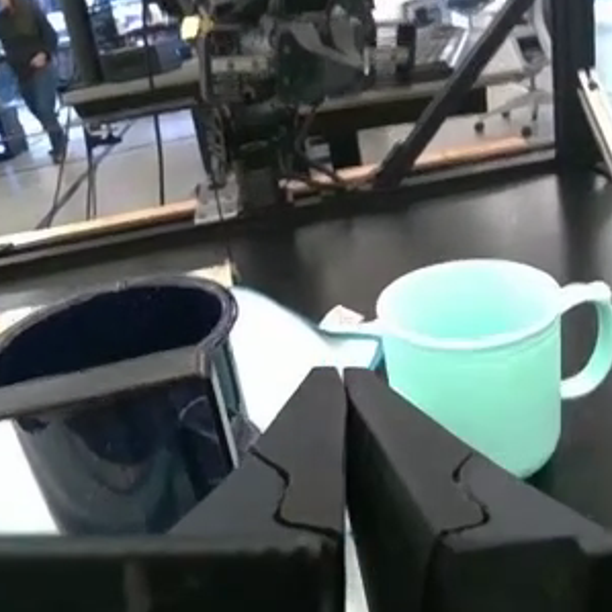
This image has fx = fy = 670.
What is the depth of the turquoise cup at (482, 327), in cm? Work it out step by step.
True size ≈ 11.3 cm
Opposite edges: (405, 274), (582, 396)
Size in the image = √((582 - 405)² + (396 - 274)²) = 215 px
Depth = focal length × true size / size in the image = 670 × 11.3 / 215 = 35.2 cm
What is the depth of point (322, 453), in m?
0.074
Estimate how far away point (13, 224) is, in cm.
364.8
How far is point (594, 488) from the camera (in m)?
0.317
